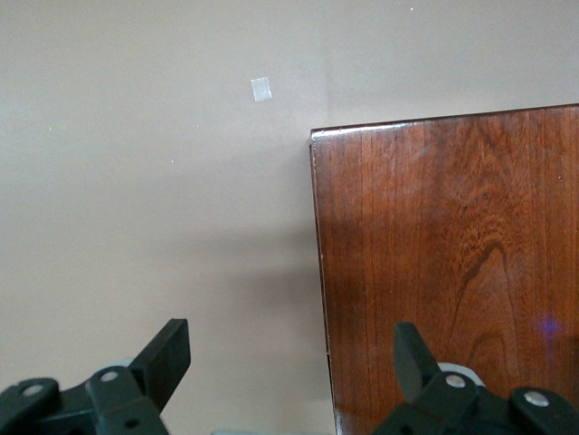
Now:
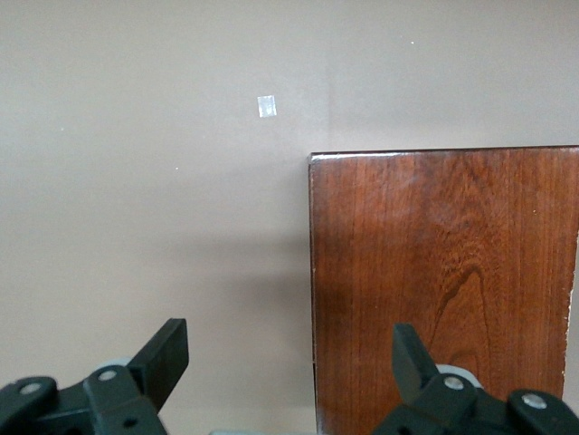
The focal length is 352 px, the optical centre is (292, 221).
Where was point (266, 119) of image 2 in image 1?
[262, 102]
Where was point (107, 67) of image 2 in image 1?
[91, 59]
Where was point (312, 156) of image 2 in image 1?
[312, 133]
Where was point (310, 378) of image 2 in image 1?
[325, 370]
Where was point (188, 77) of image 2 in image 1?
[177, 63]
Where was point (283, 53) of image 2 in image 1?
[275, 30]
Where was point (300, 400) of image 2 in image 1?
[317, 393]
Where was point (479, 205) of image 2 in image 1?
[497, 174]
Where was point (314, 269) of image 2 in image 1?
[322, 256]
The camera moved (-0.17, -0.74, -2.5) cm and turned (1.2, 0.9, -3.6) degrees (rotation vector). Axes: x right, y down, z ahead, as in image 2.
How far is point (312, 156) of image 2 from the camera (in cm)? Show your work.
Same point in image 1: (312, 133)
Lens distortion: small
Without the rotation = (312, 133) rotated by (-1.2, -0.9, 3.6) degrees = (312, 142)
Parallax in y = 142 - 156 = -14 px
Pixels from centre = 142 - 221 = -79 px
Depth = (focal length * move down - pixels from centre * move ahead) / parallax = (352 * (-0.74) - (-79) * (-2.5)) / (-14) = (-260.48 - 197.5) / (-14) = -457.98 / (-14) = 32.7 cm
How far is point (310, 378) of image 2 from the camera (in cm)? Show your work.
Same point in image 1: (325, 370)
Lens distortion: small
Without the rotation = (325, 370) rotated by (-1.2, -0.9, 3.6) degrees = (310, 380)
Parallax in y = 380 - 378 = 2 px, too small to triangulate
Depth by eye: about 58.8 cm
